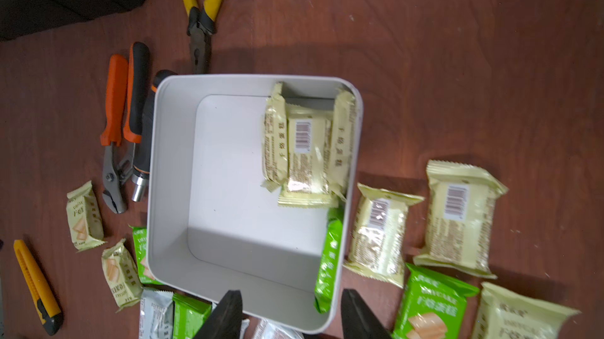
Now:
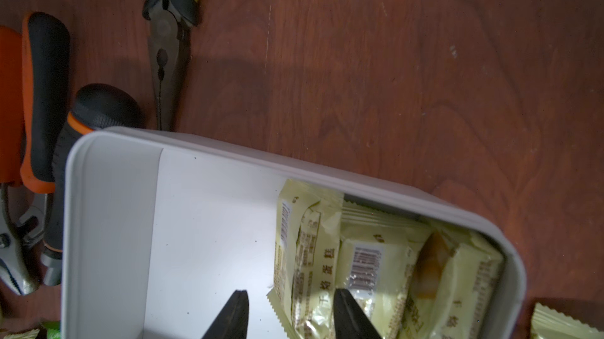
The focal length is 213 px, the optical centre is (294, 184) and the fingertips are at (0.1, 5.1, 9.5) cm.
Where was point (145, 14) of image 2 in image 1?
[188, 32]
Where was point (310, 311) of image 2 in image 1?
[275, 163]
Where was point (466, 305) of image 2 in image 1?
[346, 130]
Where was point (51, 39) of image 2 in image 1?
[142, 54]
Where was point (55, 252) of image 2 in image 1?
[141, 174]
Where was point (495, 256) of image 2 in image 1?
[353, 97]
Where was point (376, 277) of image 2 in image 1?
[310, 138]
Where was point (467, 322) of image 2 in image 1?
[348, 139]
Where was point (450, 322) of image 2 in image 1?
[339, 141]
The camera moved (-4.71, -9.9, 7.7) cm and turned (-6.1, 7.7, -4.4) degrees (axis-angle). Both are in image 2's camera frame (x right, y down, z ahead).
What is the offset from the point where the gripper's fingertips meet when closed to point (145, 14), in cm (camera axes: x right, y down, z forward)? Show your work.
In image 1: (188, 32)
Lens distortion: small, but non-square pixels can throw off triangulation
Depth by eye ≈ 13.0 cm
Right of the camera ≈ -9.1 cm
Down from the camera ≈ -9.7 cm
From the fingertips = (right, down, depth) - fingertips = (-9.1, -9.7, 13.0) - (0.1, 5.1, 9.5) = (-9.2, -14.8, 3.5) cm
If I closed now, would that point be between the fingertips? no
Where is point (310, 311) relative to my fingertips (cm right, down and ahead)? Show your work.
In image 1: (275, 163)
Lens distortion: small
Corrected for the turn = (275, 163) rotated by (6.1, -7.7, 4.4) degrees = (248, 136)
Parallax in y = 136 - 311 = -175 px
Pixels from centre = 136 - 184 = -48 px
Depth = (focal length · move down - pixels from centre · move ahead) / parallax = (213 · (-9.9) - (-48) · 7.7) / (-175) = (-2108.7 - (-369.6)) / (-175) = -1739.1 / (-175) = 9.9 cm
Right of the camera ≈ 0.7 cm
Down from the camera ≈ 5.6 cm
From the fingertips = (right, down, depth) - fingertips = (0.7, 5.6, 9.9) - (0.1, 5.1, 9.5) = (0.6, 0.5, 0.4) cm
If I closed now, would that point be between the fingertips? yes
